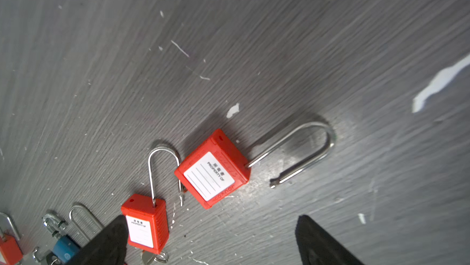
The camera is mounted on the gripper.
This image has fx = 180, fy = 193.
Which side of the fingers is the key at (147, 259) on, and how far over? No need to be exact. Spell it out. three inches to the left
fingertips to the key at (147, 259), forward component along the gripper's axis only? No need to be exact. Spell it out. two inches
wrist view, how much up or down to line the jaws with the key at (147, 259)? No need to be exact. Spell it out. five inches down
